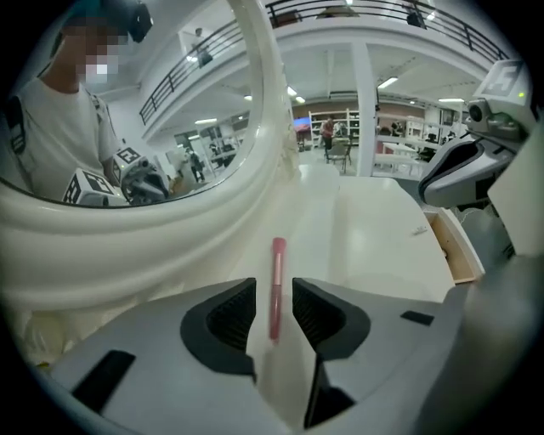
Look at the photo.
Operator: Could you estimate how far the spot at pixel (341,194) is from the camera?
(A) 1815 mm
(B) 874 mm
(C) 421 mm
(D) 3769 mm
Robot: (C) 421 mm
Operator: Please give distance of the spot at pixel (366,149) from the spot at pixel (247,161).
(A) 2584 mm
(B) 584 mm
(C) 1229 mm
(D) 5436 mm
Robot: (A) 2584 mm
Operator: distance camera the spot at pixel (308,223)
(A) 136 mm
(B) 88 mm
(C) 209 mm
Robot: (C) 209 mm
